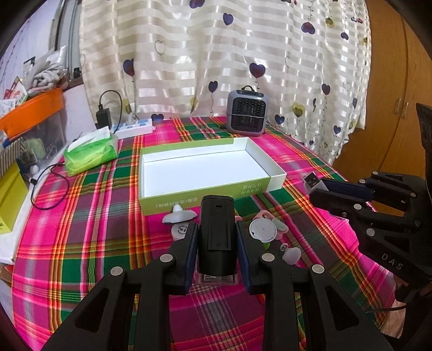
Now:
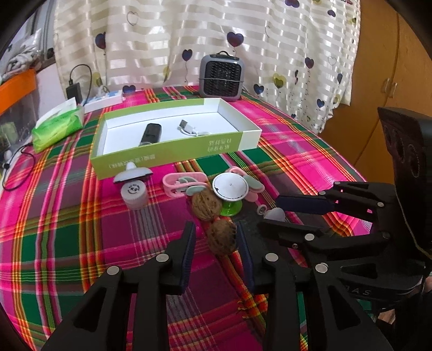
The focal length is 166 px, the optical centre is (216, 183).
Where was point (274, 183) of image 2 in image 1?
[296, 223]
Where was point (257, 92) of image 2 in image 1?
[278, 122]
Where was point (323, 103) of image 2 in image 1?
[339, 129]
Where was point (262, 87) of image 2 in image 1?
[283, 117]
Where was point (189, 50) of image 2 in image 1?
[215, 82]
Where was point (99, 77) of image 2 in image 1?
[128, 103]
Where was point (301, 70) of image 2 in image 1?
[319, 97]
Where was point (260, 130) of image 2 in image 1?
[285, 173]
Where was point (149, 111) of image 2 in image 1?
[184, 149]
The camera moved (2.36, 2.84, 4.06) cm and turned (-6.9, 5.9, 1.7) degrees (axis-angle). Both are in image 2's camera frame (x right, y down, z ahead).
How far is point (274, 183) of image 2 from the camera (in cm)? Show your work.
Same point in image 1: (296, 223)
Lens distortion: too large to triangulate
Depth by eye ≈ 20.9 cm
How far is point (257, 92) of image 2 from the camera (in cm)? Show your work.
Same point in image 1: (278, 122)
Lens distortion: too large to triangulate
Depth by eye ≈ 60.2 cm
